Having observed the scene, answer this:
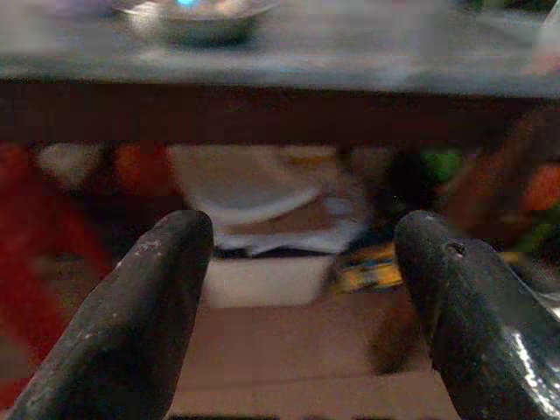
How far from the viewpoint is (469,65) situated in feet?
1.065

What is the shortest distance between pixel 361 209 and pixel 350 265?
156 millimetres

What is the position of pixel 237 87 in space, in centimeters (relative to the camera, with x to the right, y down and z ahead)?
(-3.9, -10.0, 28.5)

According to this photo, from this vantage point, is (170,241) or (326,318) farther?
(326,318)

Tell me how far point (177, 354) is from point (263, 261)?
0.689 metres

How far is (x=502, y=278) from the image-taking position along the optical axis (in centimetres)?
6.6

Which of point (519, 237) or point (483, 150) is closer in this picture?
point (483, 150)

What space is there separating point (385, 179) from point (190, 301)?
37.02 inches

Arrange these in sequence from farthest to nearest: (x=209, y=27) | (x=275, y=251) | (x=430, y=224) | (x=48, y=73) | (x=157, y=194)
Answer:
(x=157, y=194), (x=275, y=251), (x=209, y=27), (x=48, y=73), (x=430, y=224)

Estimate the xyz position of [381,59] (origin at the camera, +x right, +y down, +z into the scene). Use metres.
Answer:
(0.086, -0.137, 0.318)

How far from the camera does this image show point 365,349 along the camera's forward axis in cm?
86.7

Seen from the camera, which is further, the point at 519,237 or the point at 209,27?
the point at 519,237

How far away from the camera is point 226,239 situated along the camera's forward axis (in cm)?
74.4

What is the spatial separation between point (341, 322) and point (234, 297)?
29.0 centimetres

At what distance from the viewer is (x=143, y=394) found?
0.207 ft

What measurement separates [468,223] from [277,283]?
0.469 m

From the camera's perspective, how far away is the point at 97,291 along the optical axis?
65 mm

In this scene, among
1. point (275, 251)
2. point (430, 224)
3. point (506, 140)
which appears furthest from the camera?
point (275, 251)

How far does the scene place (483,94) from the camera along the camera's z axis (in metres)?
0.332

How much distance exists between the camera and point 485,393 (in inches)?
2.40

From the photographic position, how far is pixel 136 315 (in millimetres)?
61

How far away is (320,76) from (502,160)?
25.1 cm

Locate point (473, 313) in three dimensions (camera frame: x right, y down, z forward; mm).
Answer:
(34, 18, 64)
